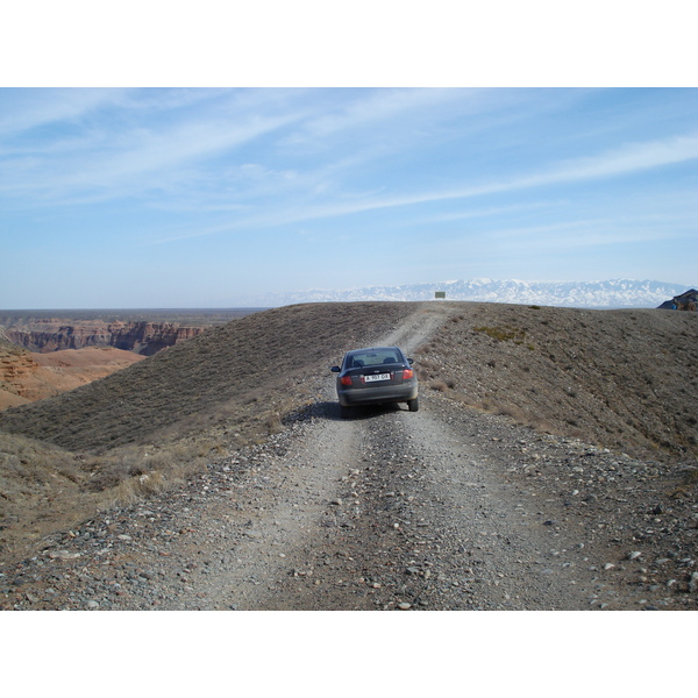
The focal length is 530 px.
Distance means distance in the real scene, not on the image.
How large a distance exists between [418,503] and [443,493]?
0.52m

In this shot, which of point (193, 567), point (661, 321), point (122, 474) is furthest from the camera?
point (661, 321)

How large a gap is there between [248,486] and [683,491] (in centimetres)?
595

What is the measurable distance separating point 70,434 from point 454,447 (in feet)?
90.7

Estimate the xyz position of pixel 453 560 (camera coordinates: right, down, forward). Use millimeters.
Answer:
(1024, 2077, 5238)

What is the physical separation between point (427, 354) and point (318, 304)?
29.1 m

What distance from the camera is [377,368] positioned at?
13148 mm

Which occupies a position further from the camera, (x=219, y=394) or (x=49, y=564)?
(x=219, y=394)

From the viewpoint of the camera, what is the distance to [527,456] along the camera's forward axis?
370 inches

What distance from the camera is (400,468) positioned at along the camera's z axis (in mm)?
8883

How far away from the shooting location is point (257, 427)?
14367mm

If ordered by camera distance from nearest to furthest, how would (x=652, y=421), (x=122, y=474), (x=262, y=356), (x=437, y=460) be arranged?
(x=437, y=460) < (x=122, y=474) < (x=652, y=421) < (x=262, y=356)

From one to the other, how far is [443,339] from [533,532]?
22032mm

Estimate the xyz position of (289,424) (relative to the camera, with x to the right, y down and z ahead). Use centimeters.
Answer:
(-154, 193, 1370)

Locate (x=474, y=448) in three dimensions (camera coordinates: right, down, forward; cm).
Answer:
(240, 191, 1021)

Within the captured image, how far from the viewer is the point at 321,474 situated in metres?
8.95

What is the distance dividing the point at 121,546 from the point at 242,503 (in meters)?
1.91

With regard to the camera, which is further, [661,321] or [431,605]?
[661,321]

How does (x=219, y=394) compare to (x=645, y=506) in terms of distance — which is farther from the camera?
(x=219, y=394)

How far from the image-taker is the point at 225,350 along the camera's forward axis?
41.0 m

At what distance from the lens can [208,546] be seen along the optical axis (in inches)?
235

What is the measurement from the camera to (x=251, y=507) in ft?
24.0

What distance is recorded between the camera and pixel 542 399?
2370 centimetres
